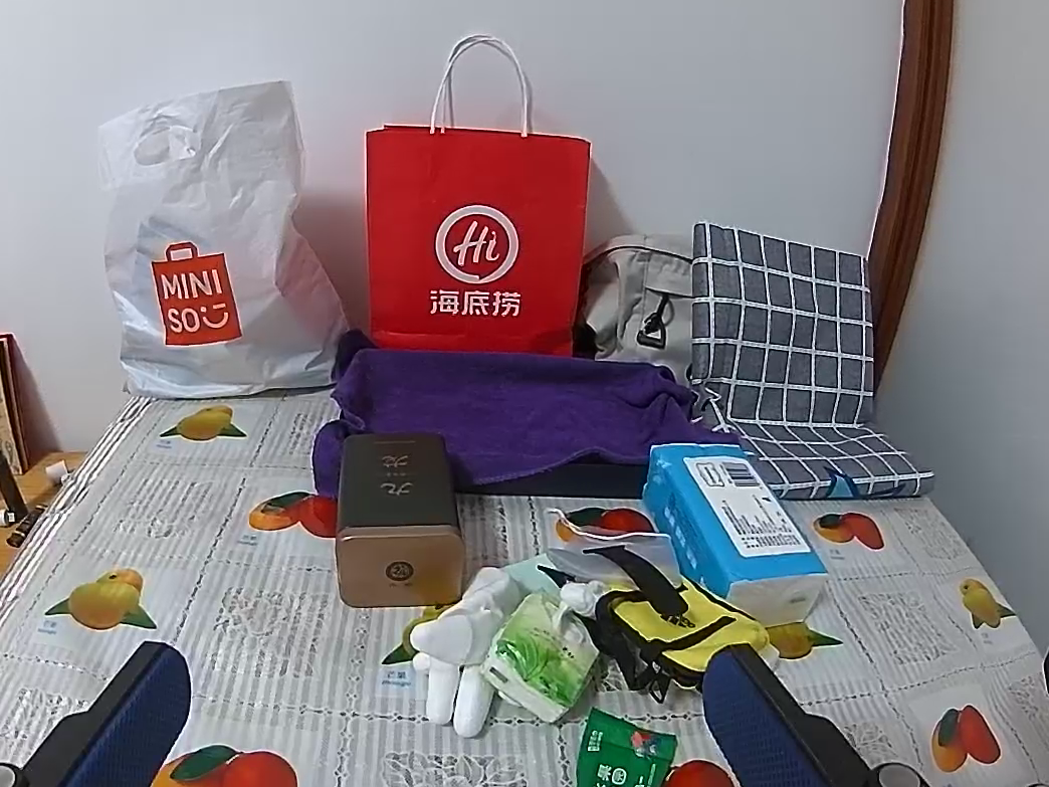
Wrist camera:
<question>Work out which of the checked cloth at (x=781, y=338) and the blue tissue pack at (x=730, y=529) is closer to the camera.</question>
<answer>the blue tissue pack</answer>
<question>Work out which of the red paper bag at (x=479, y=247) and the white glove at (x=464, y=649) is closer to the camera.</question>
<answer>the white glove</answer>
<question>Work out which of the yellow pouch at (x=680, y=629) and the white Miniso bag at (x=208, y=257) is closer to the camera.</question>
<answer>the yellow pouch</answer>
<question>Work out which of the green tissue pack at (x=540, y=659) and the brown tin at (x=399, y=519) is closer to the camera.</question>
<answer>the green tissue pack</answer>
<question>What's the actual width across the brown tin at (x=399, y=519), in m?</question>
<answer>0.078 m</answer>
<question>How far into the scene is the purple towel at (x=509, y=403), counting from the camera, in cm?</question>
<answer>64.0 cm</answer>
